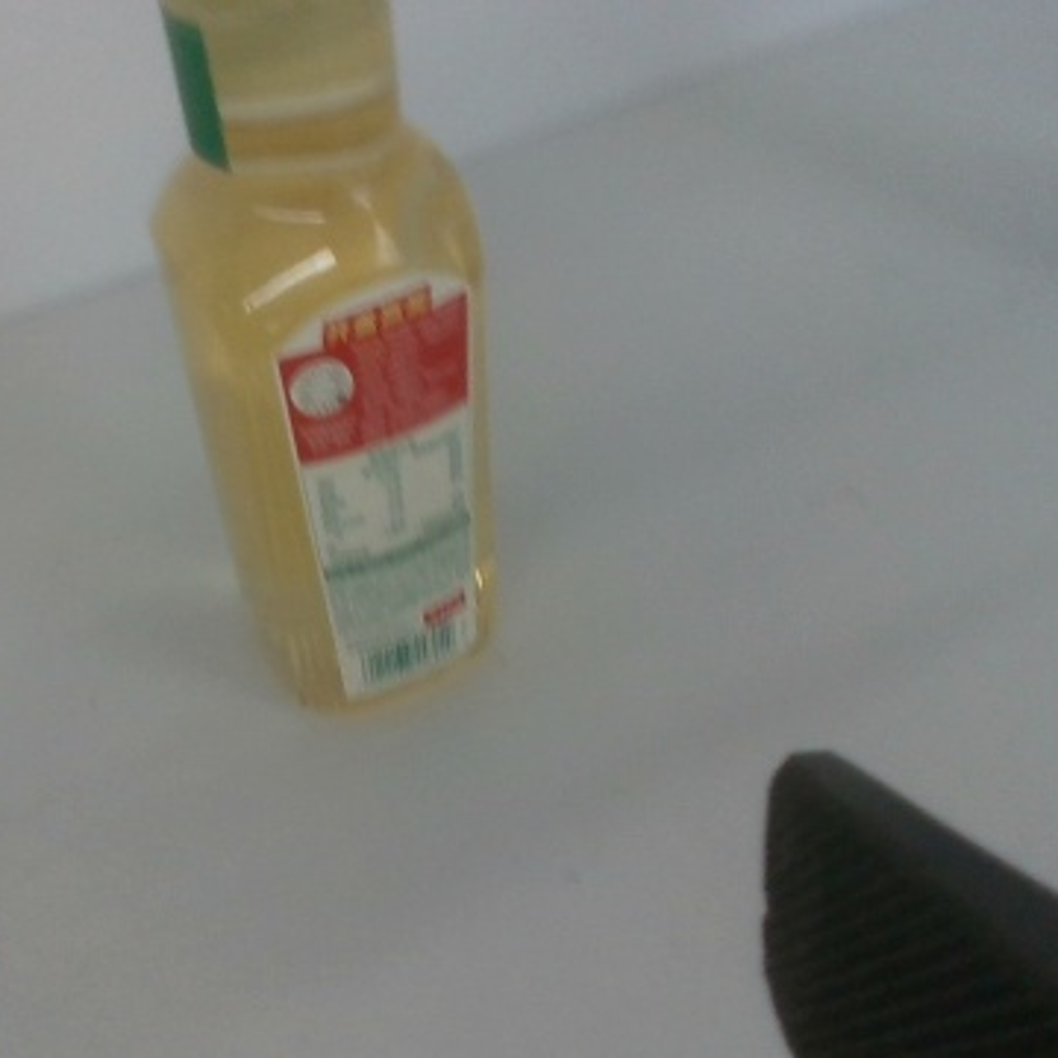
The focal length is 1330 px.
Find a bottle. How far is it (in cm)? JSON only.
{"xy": [315, 221], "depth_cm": 24.7}
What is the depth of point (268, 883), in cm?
30.7
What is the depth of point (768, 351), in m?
0.417
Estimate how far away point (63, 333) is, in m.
0.471
